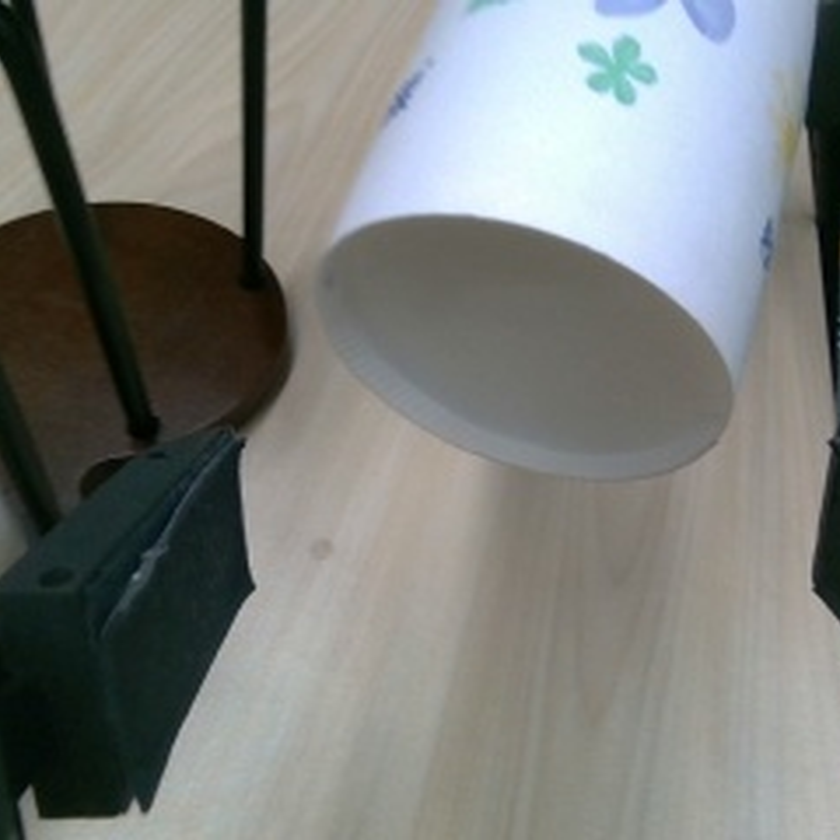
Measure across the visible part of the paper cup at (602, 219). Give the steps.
Physical size ~ 4.9 cm
Edge pixels: (364, 165), (771, 258)
Size in pixels = sqrt((771 - 364)**2 + (258 - 165)**2) = 417 px
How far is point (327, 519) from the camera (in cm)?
20.9
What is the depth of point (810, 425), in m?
0.261
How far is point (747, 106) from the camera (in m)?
0.087
